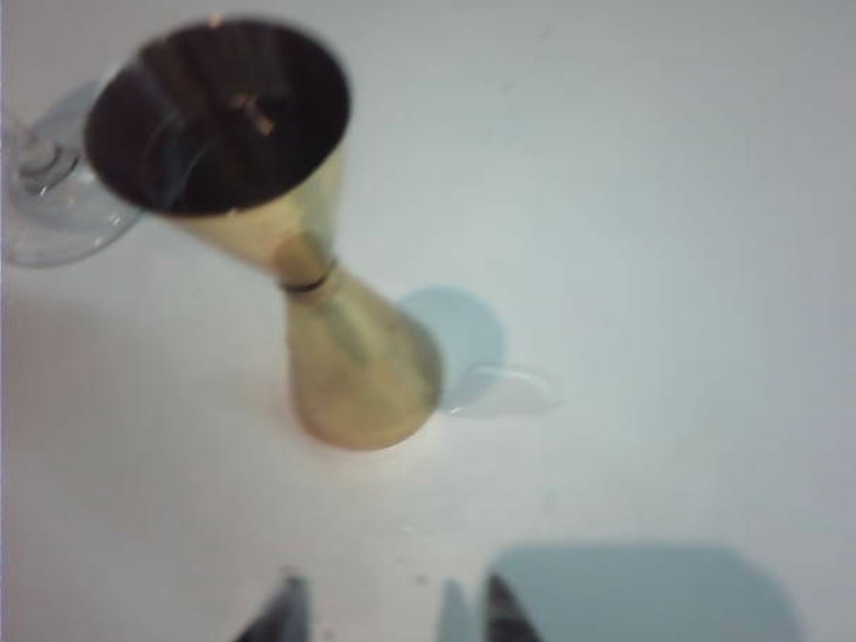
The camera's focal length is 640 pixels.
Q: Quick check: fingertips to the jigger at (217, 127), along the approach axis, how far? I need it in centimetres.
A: around 5.8 cm
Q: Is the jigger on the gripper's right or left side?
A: left
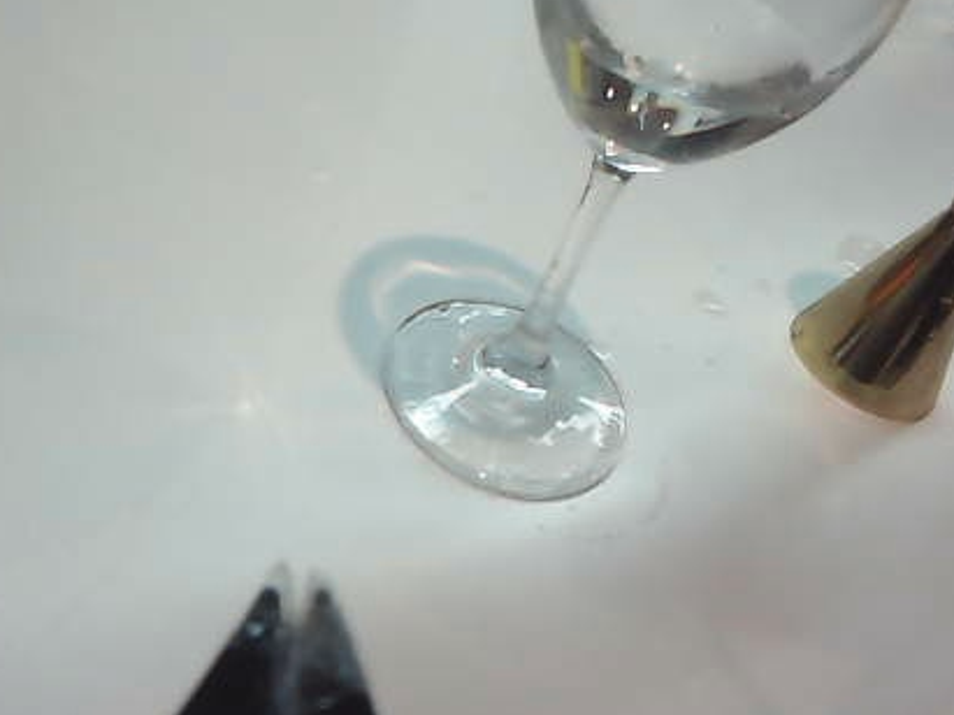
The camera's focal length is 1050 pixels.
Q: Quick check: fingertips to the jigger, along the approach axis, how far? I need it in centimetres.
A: around 21.8 cm
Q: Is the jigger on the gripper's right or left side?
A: right
